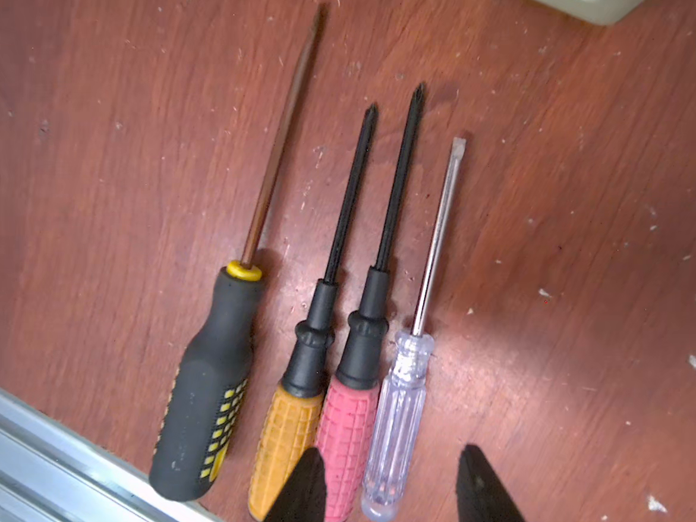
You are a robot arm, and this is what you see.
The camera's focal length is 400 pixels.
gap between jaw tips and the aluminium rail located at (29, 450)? around 22.6 centimetres
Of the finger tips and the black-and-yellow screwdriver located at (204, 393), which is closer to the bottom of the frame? the finger tips
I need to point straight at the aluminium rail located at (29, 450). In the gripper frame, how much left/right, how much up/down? left: 19.2 centimetres, then down: 9.2 centimetres
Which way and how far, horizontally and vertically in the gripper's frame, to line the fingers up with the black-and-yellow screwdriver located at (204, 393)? left: 7.7 centimetres, then down: 2.9 centimetres
